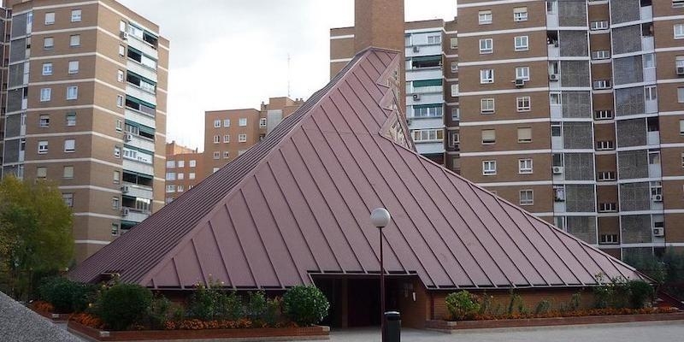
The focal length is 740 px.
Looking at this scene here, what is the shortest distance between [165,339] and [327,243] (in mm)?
6728

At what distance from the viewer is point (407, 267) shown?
2484 cm

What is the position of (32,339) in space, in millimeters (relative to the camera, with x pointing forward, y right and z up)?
(12383, -5160, -2805)

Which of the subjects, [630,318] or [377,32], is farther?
[377,32]

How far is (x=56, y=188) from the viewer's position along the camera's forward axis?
172 ft

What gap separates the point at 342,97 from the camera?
3375cm

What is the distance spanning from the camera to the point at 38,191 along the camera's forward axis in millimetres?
49375

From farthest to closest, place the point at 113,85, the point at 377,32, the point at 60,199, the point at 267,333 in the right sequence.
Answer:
the point at 113,85 → the point at 60,199 → the point at 377,32 → the point at 267,333

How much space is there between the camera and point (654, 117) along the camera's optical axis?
54625mm

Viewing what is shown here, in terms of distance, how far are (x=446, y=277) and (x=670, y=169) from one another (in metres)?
34.9

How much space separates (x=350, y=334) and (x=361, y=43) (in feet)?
73.1

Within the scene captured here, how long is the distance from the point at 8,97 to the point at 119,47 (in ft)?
37.0

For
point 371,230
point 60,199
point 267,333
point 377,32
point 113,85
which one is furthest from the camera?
point 113,85

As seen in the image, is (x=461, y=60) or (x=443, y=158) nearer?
(x=461, y=60)

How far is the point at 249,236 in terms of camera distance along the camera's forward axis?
24.2 m

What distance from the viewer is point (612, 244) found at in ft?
186

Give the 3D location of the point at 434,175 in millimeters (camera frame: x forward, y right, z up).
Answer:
(29938, 3744, -190)

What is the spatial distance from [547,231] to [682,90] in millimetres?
30444

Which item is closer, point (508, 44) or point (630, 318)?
point (630, 318)

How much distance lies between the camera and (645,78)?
55219mm

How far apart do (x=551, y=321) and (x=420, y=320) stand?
444 centimetres

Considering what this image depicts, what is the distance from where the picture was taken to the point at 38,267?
150ft

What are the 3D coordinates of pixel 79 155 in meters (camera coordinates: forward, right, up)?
(63.41, -22.40, 1.35)
